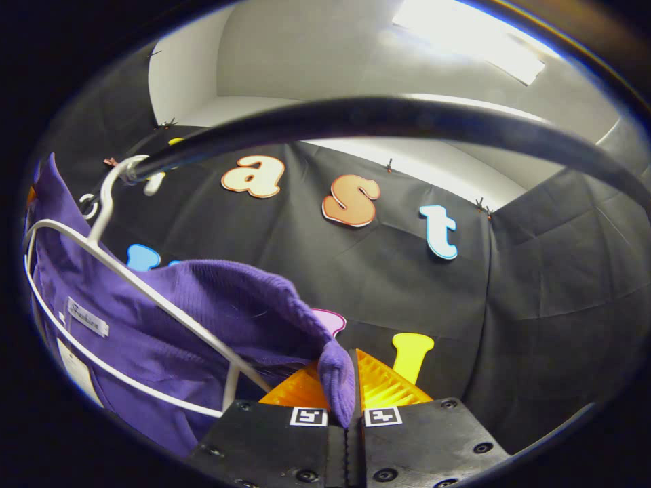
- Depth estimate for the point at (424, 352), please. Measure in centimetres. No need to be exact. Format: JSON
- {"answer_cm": 57}
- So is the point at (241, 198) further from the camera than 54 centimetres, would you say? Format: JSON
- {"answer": true}
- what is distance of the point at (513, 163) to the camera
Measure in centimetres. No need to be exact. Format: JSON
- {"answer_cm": 154}
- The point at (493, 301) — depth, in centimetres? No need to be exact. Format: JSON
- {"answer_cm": 69}
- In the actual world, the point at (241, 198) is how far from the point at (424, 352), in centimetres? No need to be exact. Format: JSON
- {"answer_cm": 84}
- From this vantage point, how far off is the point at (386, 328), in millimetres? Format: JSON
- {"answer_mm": 587}
